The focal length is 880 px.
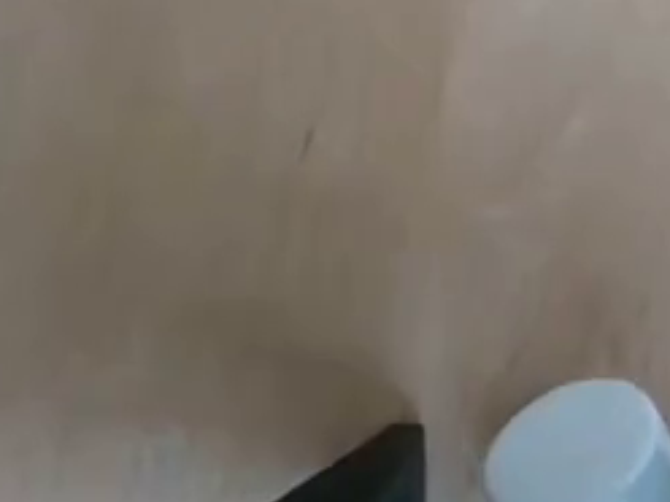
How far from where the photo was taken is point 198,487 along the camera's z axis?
0.10m

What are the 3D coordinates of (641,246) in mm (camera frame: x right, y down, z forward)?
(36, -1, 98)

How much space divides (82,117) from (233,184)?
1.4 centimetres

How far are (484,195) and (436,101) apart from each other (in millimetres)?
12

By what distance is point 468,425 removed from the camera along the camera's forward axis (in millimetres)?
102

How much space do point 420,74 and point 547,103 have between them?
0.046ft

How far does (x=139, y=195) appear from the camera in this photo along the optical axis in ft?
0.29

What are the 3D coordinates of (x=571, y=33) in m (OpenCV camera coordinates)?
(0.024, -0.022, 0.088)

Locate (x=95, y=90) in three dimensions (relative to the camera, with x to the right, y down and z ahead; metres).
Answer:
(-0.021, -0.014, 0.084)

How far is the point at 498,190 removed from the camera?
9.3 centimetres

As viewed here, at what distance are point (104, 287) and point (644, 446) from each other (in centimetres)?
6.0

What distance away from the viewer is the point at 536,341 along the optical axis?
100 mm

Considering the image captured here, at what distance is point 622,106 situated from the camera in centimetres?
9.2

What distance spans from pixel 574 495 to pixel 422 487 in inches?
0.70

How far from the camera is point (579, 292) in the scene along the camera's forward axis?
0.10 meters

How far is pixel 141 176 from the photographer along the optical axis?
0.09 meters

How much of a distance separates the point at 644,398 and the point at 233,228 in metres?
0.05

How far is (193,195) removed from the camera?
89mm
